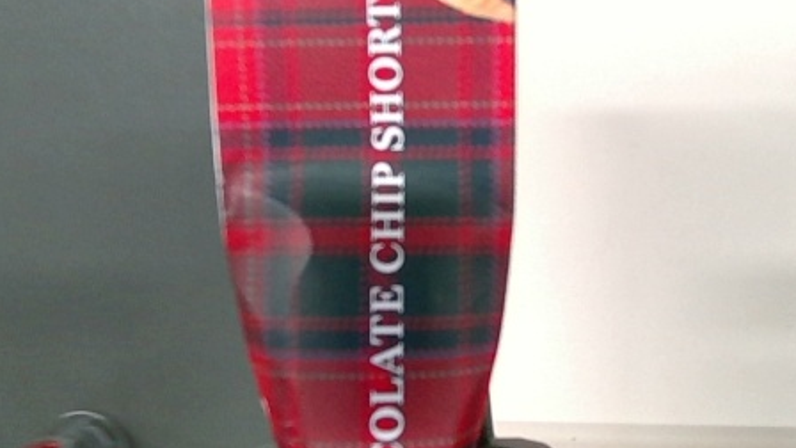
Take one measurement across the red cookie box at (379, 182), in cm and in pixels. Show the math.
True size ≈ 3.9 cm
Edges: (220, 185), (512, 181)
Size in the image = √((512 − 220)² + (185 − 181)²) = 292 px
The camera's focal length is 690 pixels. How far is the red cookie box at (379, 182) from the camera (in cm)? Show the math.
Distance from the camera = focal length × true size ÷ size in the image = 690 × 3.9 ÷ 292 = 9.2 cm
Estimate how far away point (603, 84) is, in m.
0.377
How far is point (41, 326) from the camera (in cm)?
43.1
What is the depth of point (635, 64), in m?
0.374
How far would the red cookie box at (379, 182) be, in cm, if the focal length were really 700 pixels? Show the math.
Distance from the camera = focal length × true size ÷ size in the image = 700 × 3.9 ÷ 292 = 9.3 cm
